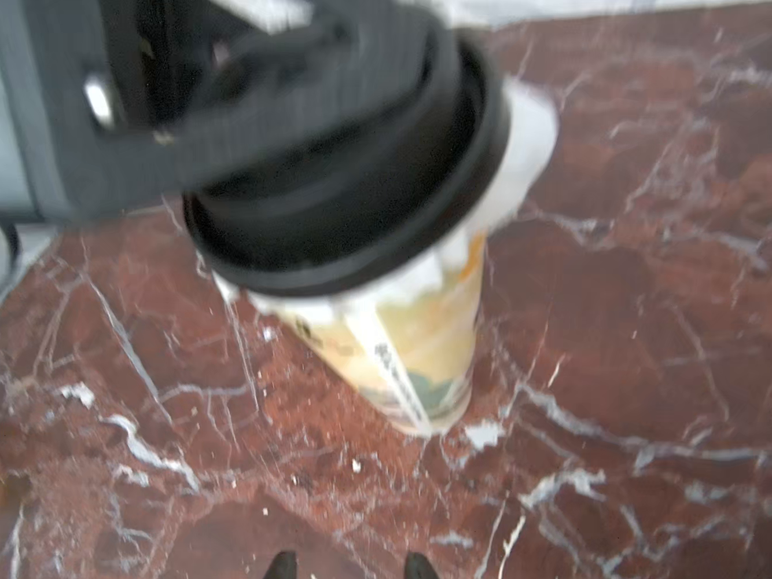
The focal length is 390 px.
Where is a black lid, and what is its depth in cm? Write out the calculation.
Location: (303, 228)
Endpoints: (225, 279), (501, 84)
Apparent size = √((501 - 225)² + (279 - 84)²) = 338 px
Real size ≈ 7.9 cm
Distance = focal length × real size / apparent size = 390 × 7.9 / 338 = 9.1 cm
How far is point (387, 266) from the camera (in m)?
0.089
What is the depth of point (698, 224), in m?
0.239
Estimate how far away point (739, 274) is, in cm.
22.0
